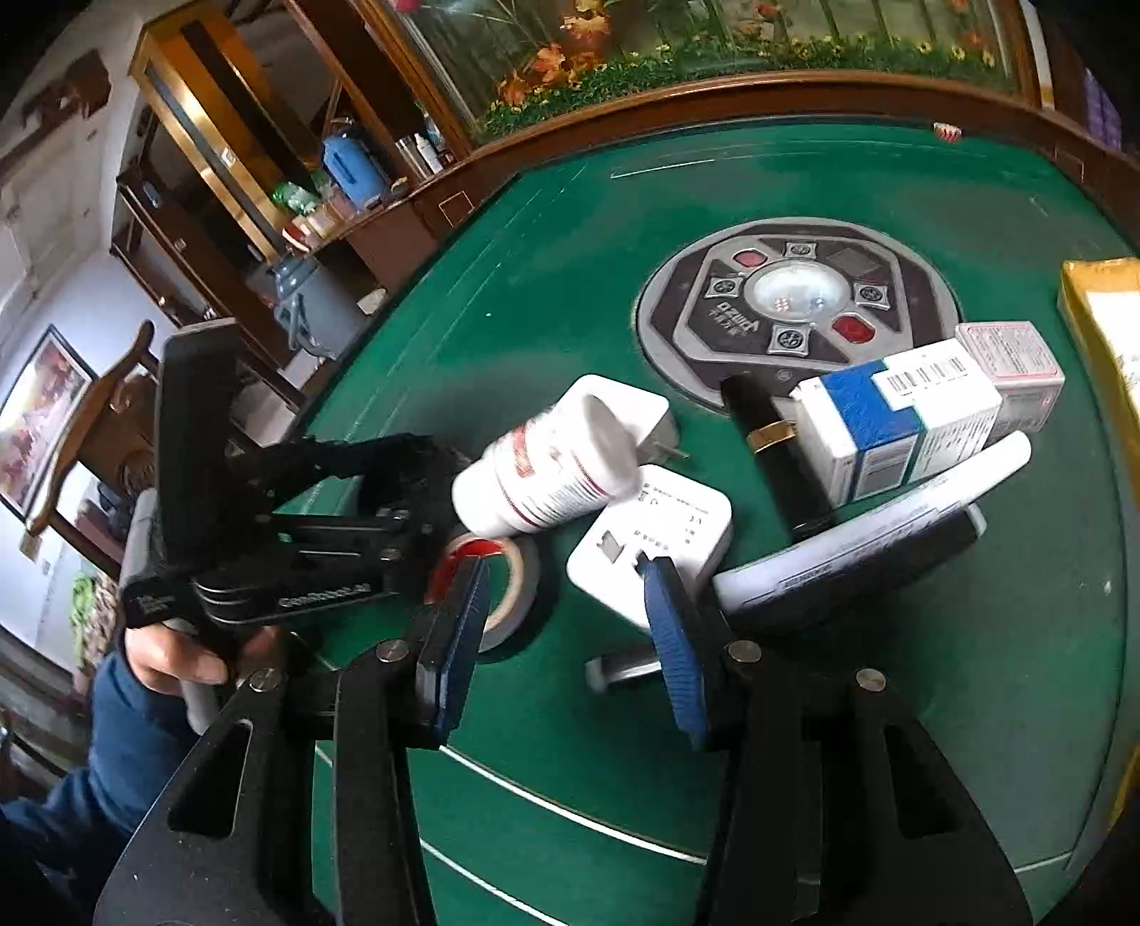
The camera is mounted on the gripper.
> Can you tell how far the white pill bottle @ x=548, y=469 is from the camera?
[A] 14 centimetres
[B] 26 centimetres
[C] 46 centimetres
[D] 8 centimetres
A
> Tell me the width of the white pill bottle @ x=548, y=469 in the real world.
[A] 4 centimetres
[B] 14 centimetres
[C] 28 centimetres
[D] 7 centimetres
A
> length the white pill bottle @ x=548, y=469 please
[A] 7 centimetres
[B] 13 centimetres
A
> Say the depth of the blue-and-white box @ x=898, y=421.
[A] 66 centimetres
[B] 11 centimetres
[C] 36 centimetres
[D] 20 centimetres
B
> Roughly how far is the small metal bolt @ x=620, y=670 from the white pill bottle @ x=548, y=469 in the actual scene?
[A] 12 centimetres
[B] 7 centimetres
B
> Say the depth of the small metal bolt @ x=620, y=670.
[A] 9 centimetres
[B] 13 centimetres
B
